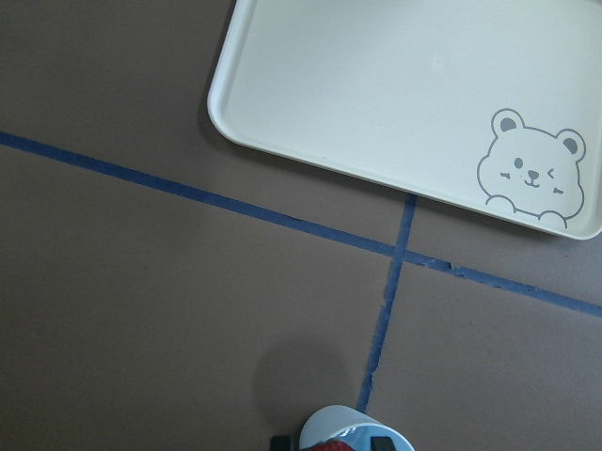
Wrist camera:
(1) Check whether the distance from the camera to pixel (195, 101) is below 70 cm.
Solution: yes
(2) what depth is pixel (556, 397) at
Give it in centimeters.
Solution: approx. 38.8 cm
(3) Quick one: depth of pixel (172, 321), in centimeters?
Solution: approx. 34.2 cm
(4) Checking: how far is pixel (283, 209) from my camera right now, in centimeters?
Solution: approx. 36.7 cm
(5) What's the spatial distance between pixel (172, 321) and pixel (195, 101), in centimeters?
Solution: approx. 18.1 cm
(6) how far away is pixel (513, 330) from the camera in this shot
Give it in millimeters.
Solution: approx. 389 mm
